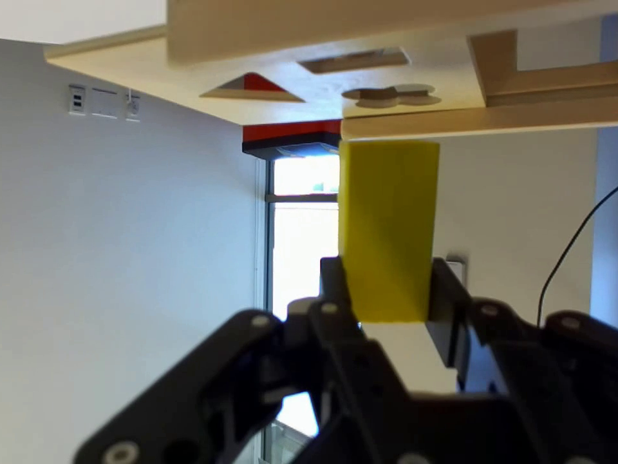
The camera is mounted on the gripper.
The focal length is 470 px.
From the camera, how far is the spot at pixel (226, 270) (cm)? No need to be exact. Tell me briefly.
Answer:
In this image, the depth of the spot at pixel (226, 270) is roughly 259 cm.
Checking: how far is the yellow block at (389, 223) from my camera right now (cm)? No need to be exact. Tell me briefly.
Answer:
Looking through the camera, the yellow block at (389, 223) is about 16 cm away.
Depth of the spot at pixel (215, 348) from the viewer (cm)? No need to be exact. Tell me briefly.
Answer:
The spot at pixel (215, 348) sits 11 cm from the camera.
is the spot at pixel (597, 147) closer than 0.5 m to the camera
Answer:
no
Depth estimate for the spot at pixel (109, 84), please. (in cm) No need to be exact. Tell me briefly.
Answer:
Along the camera's viewing axis, the spot at pixel (109, 84) is 206 cm out.
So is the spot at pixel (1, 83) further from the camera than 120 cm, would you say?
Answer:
yes
